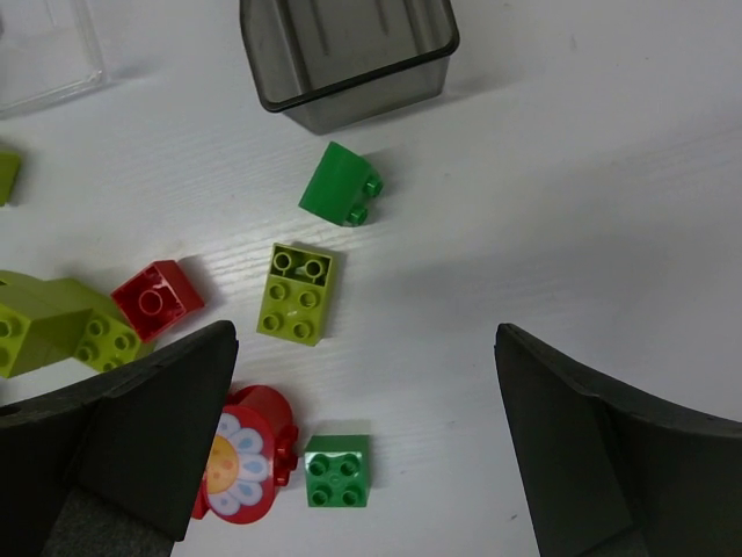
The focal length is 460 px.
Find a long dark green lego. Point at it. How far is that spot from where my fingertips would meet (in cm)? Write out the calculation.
Where the fingertips would meet: at (363, 333), depth ≈ 14.9 cm
Long dark green lego: at (341, 188), depth ≈ 20.0 cm
Forward = object depth - fingertip depth = 20.0 - 14.9 = 5.1 cm
Right of the fingertips ≈ -1.2 cm
Down from the fingertips ≈ -5.7 cm
Straight-line distance = √(forward² + right² + down²) = √(5.1² + (-1.2)² + (-5.7)²) = 7.7 cm
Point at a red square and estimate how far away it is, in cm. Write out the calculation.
Position in the image: (160, 295)
Edge pixels: (129, 318), (187, 278)
Apparent span = √((187 - 129)² + (318 - 278)²) = 70 px
Real span ≈ 3.5 cm
Distance = focal length × real span / apparent span = 460 × 3.5 / 70 = 23.0 cm
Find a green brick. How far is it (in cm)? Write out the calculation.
Position in the image: (336, 458)
Edge pixels: (337, 435), (337, 507)
Apparent span = 507 - 435 = 72 px
Real span ≈ 3.6 cm
Distance = focal length × real span / apparent span = 460 × 3.6 / 72 = 23.0 cm
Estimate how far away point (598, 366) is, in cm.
23.5
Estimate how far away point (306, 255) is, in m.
0.235
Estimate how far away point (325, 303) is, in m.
0.231
